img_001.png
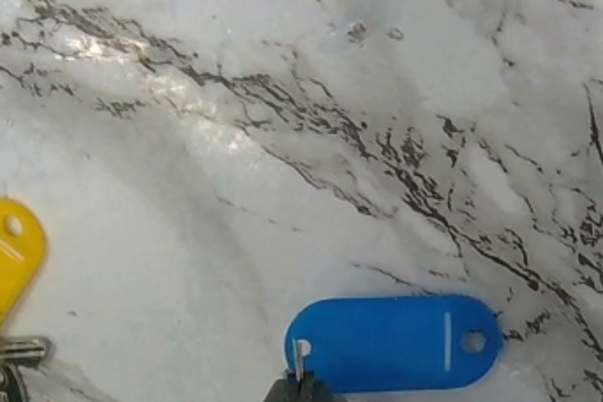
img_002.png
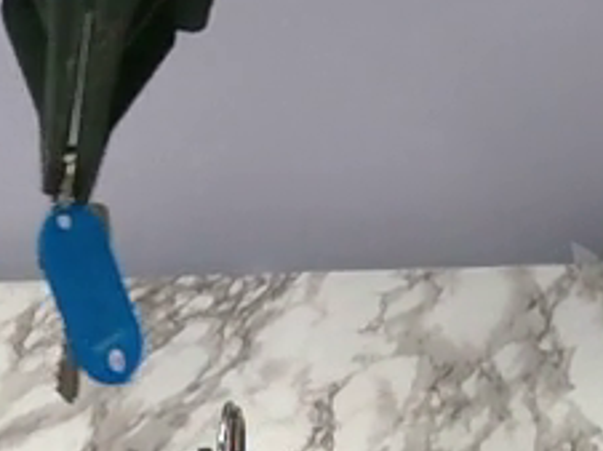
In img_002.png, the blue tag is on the left.
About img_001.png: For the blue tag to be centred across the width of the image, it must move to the left.
